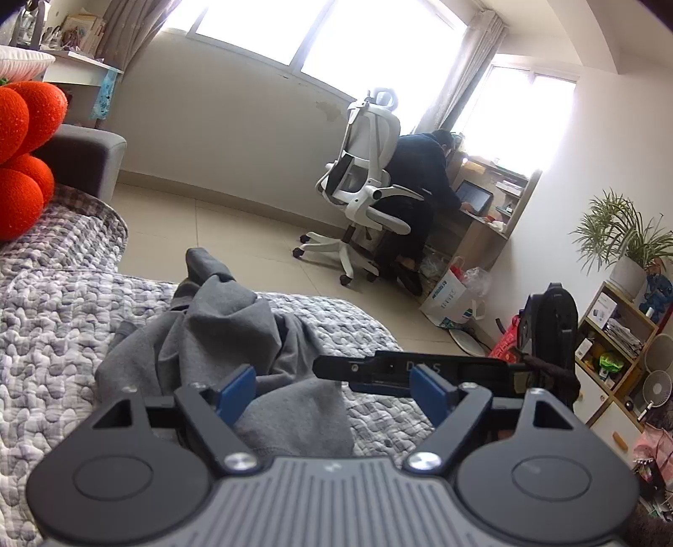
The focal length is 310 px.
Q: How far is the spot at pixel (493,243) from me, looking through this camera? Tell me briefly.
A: The spot at pixel (493,243) lies at roughly 76.0in from the camera.
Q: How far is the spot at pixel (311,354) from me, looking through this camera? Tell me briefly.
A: The spot at pixel (311,354) lies at roughly 14.0in from the camera.
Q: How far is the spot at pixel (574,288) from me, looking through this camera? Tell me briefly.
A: The spot at pixel (574,288) lies at roughly 53.6in from the camera.
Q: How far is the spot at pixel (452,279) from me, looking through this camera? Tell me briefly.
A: The spot at pixel (452,279) lies at roughly 71.2in from the camera.
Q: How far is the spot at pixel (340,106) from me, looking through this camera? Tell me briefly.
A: The spot at pixel (340,106) lies at roughly 78.9in from the camera.
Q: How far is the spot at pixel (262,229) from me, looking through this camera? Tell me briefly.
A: The spot at pixel (262,229) lies at roughly 78.6in from the camera.
